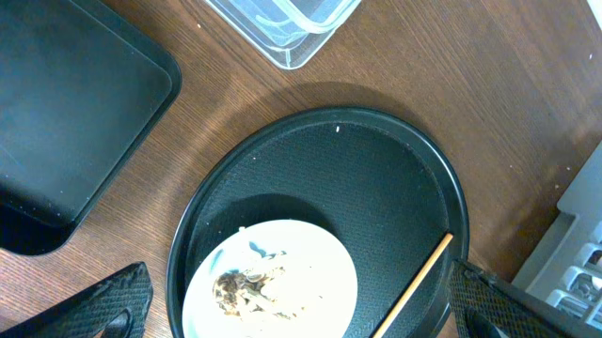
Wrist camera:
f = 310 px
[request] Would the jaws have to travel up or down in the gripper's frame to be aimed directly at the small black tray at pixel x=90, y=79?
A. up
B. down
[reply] A.
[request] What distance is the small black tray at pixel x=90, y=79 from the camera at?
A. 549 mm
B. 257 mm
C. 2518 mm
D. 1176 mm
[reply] B.
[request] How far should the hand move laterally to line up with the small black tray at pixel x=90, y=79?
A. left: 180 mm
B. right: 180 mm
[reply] A.
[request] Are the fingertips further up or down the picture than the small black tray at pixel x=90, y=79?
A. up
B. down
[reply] B.
